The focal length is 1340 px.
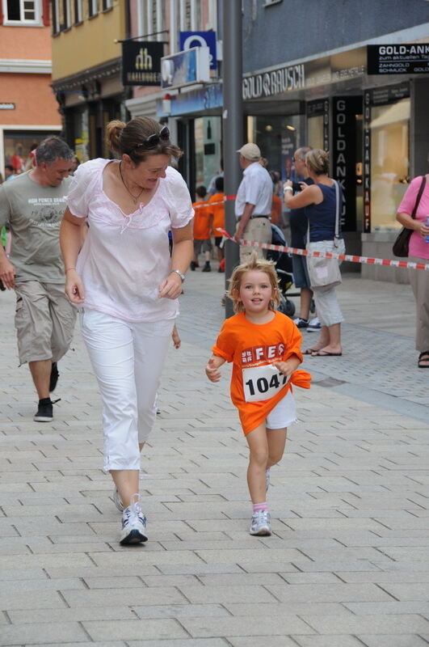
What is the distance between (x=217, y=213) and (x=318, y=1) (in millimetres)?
3862

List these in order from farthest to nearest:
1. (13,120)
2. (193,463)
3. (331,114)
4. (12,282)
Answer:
(13,120) → (331,114) → (12,282) → (193,463)

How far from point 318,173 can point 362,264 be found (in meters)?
9.09

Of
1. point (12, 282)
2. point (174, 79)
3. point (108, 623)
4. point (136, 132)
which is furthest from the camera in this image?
point (174, 79)

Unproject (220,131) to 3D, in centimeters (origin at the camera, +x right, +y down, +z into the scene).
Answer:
(12, -402, 2817)

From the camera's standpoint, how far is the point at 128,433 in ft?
18.7

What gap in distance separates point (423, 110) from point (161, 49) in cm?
1232

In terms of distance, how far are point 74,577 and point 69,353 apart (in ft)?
24.9

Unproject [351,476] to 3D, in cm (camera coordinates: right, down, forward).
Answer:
(71, 79, 696)

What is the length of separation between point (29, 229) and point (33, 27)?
39357 mm

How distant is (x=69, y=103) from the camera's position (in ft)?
136

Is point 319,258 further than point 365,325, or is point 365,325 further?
point 365,325

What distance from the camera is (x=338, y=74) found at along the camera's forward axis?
19438mm

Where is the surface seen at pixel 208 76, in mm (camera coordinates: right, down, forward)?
(-107, -4664, 25391)

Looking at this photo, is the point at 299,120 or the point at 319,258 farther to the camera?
the point at 299,120

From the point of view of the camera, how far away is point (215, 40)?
2652cm

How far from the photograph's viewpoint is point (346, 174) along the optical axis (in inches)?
878

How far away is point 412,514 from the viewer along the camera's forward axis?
6.12m

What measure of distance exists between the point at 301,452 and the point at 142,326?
2.07 m

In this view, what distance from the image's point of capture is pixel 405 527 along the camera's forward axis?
589 cm

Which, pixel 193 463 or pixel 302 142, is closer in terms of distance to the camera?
pixel 193 463

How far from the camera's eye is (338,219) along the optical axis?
12.4 metres

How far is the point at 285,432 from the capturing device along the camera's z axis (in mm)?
5977
